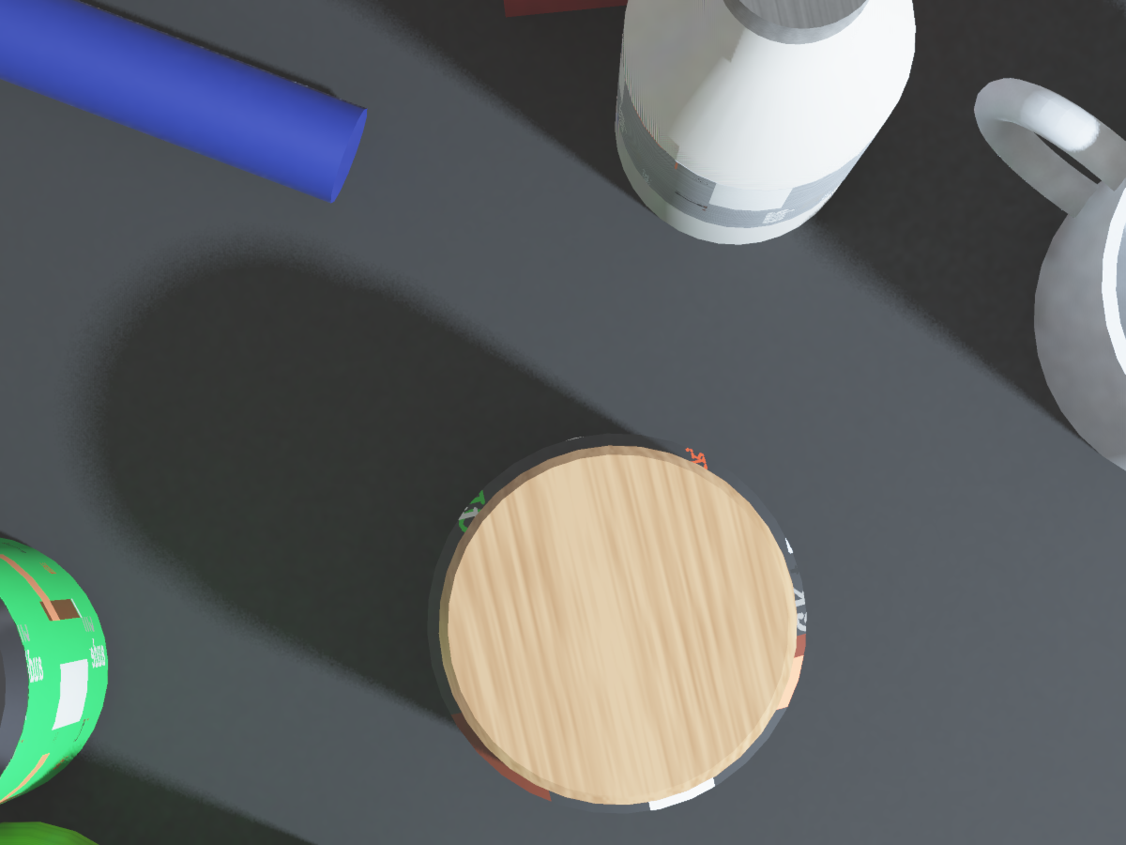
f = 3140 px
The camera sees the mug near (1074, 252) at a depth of 0.728 m.
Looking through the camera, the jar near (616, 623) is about 0.670 m away.
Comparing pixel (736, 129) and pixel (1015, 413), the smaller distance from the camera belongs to pixel (736, 129).
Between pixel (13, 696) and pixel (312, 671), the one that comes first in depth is pixel (13, 696).
